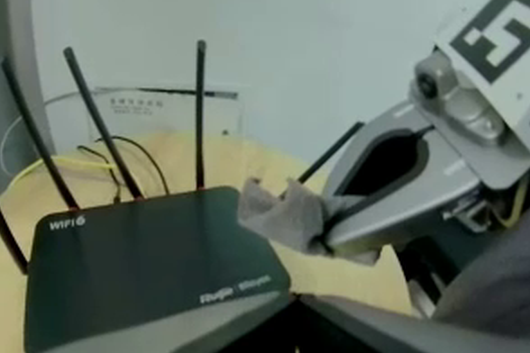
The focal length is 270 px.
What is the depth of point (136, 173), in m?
0.39
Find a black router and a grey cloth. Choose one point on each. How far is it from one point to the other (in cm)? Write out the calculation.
Black router: at (141, 260), depth ≈ 23.5 cm
Grey cloth: at (294, 218), depth ≈ 15.2 cm
Difference across the image ≈ 15.8 cm
Depth difference = 23.5 - 15.2 = 8.3 cm
Distance = sqrt(difference across the image^2 + depth difference^2) = sqrt(15.8^2 + 8.3^2) = 17.8 cm
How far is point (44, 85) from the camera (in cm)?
40.0
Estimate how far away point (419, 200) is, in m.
0.14
